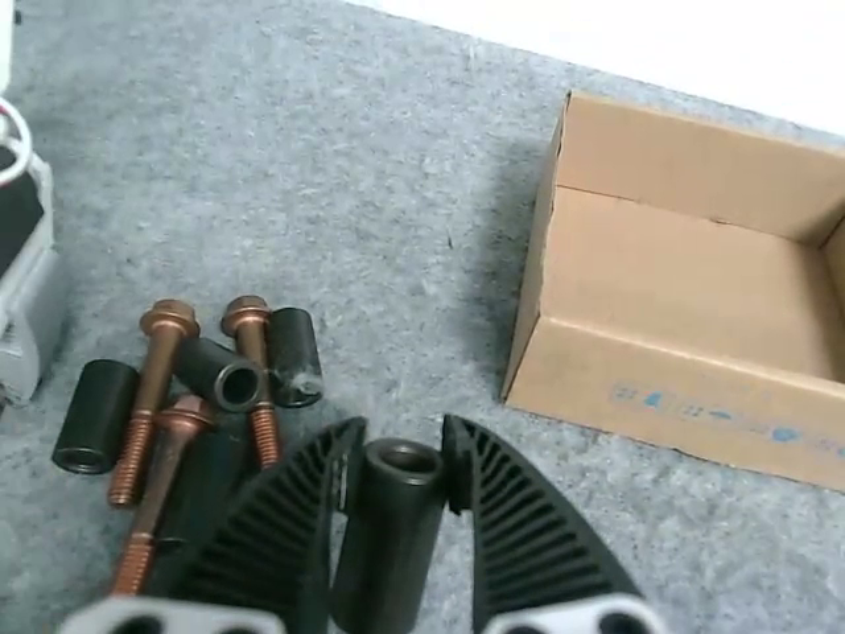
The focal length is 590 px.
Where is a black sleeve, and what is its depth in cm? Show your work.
Location: (386, 542)
Opposite edges: (346, 528), (432, 550)
Size in pixels = sqrt((432 - 346)^2 + (550 - 528)^2) = 89 px
Physical size ≈ 1.8 cm
Depth = focal length * physical size / size in pixels = 590 * 1.8 / 89 = 11.9 cm
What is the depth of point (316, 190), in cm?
29.9
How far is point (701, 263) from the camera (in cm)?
29.8
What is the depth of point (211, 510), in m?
0.181
